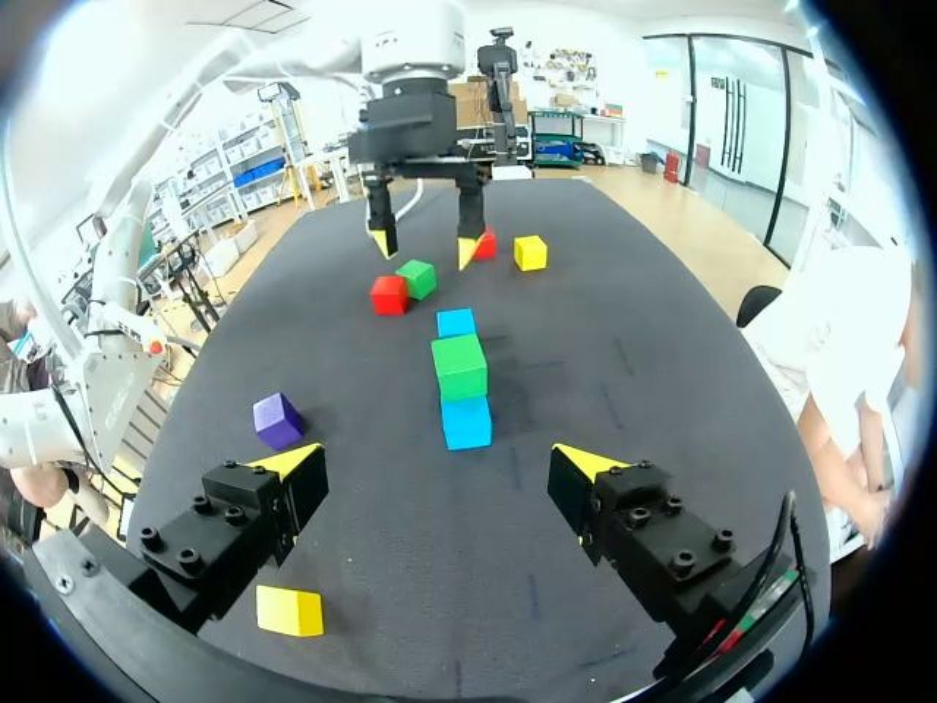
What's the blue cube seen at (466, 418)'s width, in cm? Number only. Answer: 2.9
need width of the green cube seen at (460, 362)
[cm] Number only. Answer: 2.8
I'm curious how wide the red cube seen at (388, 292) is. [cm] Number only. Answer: 3.7
